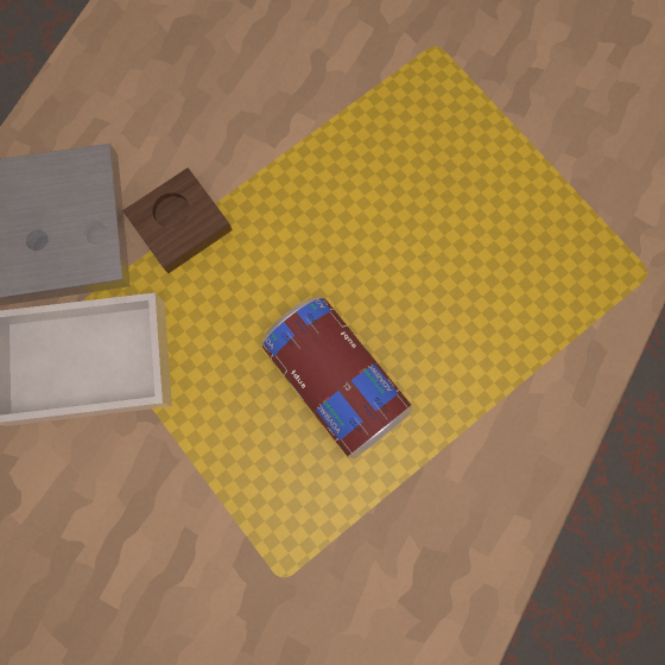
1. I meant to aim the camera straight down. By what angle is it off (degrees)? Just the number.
12
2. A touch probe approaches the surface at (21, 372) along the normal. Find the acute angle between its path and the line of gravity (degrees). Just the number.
0
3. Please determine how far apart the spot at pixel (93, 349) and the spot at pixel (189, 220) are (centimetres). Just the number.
14.0
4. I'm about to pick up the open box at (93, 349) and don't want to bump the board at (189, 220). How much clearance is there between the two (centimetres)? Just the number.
2.6
